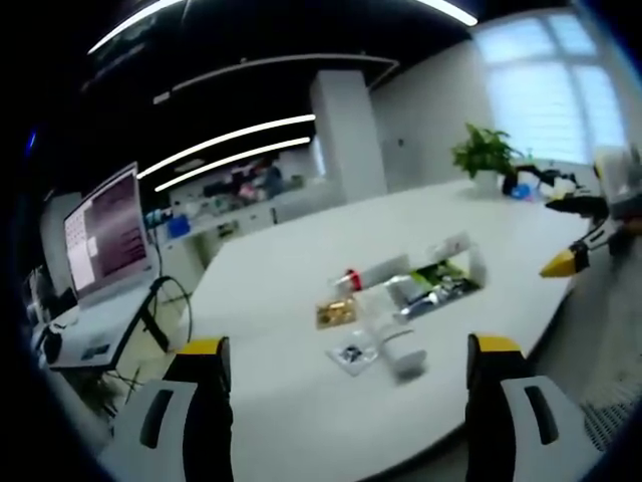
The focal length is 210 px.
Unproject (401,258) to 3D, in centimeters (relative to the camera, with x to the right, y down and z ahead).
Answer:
(11.5, 2.2, 40.5)

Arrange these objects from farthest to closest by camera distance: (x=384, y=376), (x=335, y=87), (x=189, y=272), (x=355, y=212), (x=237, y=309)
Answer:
(x=335, y=87) → (x=189, y=272) → (x=355, y=212) → (x=237, y=309) → (x=384, y=376)

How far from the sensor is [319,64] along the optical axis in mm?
2243

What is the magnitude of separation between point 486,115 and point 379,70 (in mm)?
2024

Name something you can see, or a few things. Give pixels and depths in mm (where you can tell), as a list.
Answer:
- monitor (105,236)
- white box (405,356): 195 mm

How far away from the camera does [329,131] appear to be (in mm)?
2535

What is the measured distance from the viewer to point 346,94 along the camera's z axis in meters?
2.361

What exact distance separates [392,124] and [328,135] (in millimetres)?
1168

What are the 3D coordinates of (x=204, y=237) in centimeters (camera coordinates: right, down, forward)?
(-209.5, -14.7, 272.8)

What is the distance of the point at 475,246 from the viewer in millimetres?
435

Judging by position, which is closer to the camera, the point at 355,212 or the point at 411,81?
the point at 355,212

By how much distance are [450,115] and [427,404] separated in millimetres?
2861

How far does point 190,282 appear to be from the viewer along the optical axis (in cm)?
214.2

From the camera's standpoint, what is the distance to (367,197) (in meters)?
2.939

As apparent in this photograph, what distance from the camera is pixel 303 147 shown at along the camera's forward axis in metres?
4.824

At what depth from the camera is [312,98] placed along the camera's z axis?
2.600 metres

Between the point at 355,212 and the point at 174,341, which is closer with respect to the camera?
the point at 174,341

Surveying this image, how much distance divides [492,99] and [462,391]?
2.593 meters
